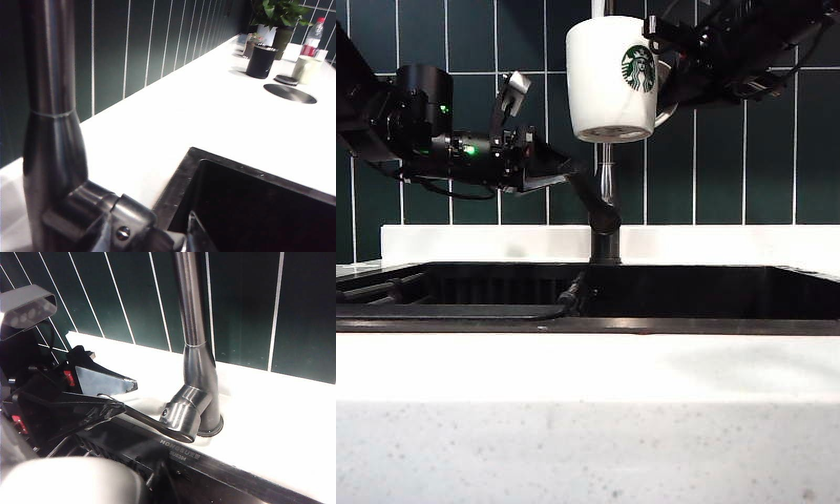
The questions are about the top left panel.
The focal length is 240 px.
Operator: Calculate the gripper-frame translation, excluding approach, that aligns the gripper with the faucet seen at (53, 131).
Robot: Left: 6.1 centimeters, up: 0.9 centimeters.
Operator: How far does the TCP still need to travel forward to reach the level of the faucet seen at (53, 131)?
Robot: 5.5 centimeters.
